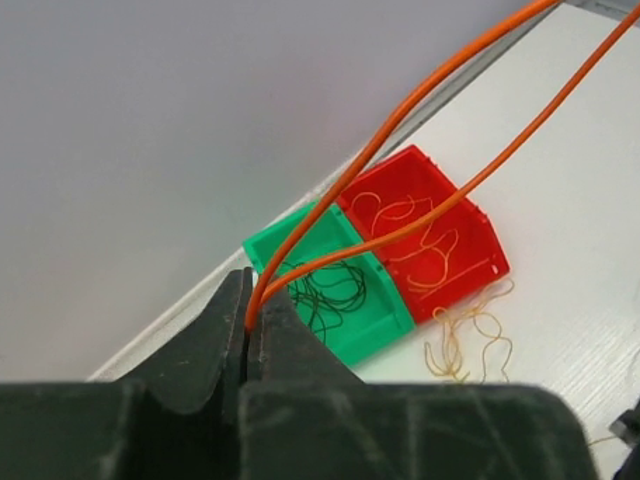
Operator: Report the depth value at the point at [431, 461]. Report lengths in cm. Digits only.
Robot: 3.1
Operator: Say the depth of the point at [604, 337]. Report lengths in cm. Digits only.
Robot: 58.2
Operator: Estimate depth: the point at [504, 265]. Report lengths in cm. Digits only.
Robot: 61.0
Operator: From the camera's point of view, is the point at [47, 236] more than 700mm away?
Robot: no
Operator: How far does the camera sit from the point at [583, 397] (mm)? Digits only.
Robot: 556
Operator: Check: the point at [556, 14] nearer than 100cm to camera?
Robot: yes
